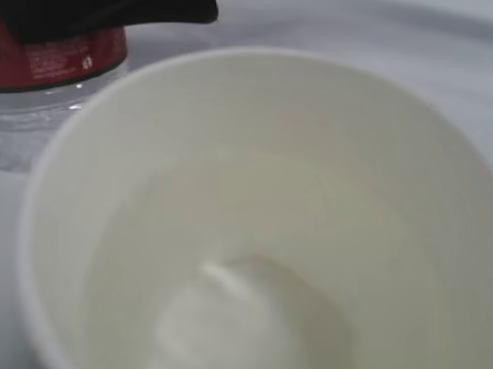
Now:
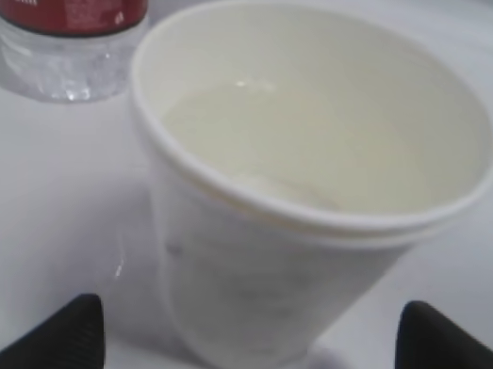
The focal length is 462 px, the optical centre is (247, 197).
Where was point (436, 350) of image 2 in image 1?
on the gripper
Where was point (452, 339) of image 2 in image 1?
on the gripper
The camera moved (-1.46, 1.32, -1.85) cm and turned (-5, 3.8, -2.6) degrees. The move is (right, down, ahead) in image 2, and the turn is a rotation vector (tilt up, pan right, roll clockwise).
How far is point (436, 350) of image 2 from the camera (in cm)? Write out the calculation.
Match in image 1: it moves with the camera, so can't triangulate
Estimated depth ≈ 9.8 cm
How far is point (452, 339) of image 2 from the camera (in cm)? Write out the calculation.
Match in image 1: it moves with the camera, so can't triangulate
Estimated depth ≈ 9.6 cm
